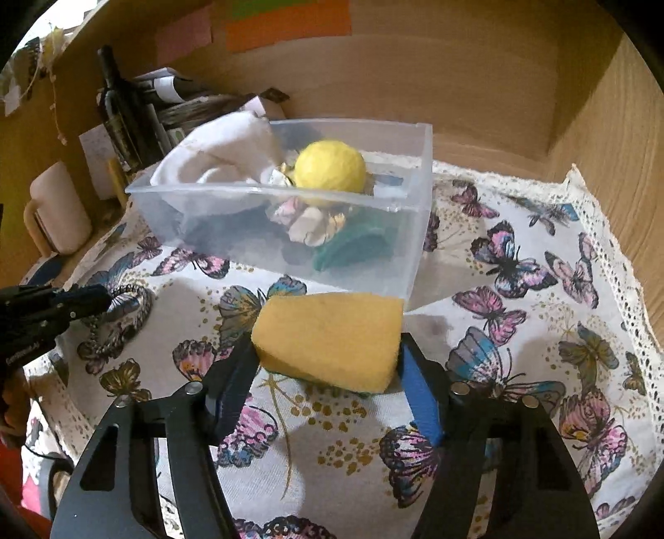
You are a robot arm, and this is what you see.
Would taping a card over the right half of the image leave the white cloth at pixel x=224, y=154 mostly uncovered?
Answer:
Yes.
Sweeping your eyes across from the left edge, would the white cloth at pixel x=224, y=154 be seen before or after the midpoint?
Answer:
Before.
